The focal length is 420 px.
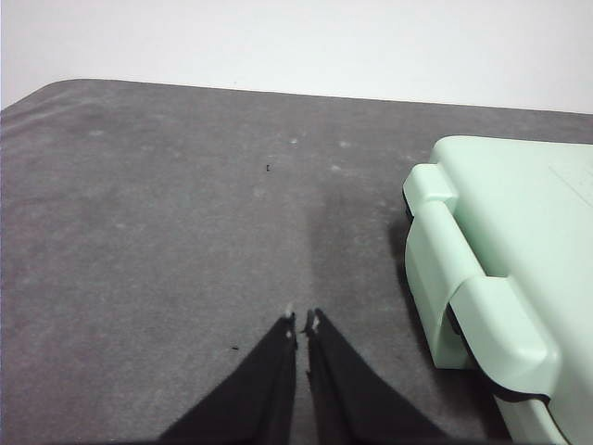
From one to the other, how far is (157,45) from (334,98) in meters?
0.28

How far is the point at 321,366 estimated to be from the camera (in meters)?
0.09

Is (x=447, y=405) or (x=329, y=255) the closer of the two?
(x=447, y=405)

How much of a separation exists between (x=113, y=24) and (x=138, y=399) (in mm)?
589

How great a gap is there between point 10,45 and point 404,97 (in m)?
0.62

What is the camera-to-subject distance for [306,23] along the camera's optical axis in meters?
0.63

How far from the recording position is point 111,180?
15.97 inches

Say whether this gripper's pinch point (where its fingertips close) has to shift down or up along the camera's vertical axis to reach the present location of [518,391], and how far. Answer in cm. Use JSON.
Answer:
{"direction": "down", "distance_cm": 3.9}

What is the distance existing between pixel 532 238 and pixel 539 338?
0.07 m

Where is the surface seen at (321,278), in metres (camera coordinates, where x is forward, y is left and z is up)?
(0.311, -0.014, -0.041)

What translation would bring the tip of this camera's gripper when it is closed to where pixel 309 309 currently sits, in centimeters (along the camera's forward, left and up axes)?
(16.0, -0.3, -2.9)

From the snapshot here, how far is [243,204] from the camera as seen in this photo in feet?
1.28

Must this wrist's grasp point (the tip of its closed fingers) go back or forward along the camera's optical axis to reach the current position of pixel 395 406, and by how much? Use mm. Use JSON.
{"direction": "back", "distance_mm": 49}

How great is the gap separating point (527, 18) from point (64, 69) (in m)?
0.71

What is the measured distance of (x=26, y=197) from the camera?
36.9cm

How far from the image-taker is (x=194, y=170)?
436mm

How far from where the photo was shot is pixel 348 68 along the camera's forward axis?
67.0 centimetres

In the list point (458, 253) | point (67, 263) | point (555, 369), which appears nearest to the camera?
point (555, 369)

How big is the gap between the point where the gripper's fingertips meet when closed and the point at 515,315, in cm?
10.8

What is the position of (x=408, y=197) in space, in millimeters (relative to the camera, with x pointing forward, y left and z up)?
(302, -75, 19)

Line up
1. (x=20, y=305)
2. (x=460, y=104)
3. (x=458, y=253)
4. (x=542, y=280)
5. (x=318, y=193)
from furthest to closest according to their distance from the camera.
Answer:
(x=460, y=104) → (x=318, y=193) → (x=20, y=305) → (x=458, y=253) → (x=542, y=280)

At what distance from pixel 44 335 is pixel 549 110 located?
777 mm

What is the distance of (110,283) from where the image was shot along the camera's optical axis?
28.9 centimetres

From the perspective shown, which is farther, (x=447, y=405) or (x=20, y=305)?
(x=20, y=305)

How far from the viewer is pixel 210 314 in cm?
27.2

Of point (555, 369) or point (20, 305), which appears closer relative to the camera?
point (555, 369)

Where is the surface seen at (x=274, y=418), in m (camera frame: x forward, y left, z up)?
(0.085, 0.006, -0.039)
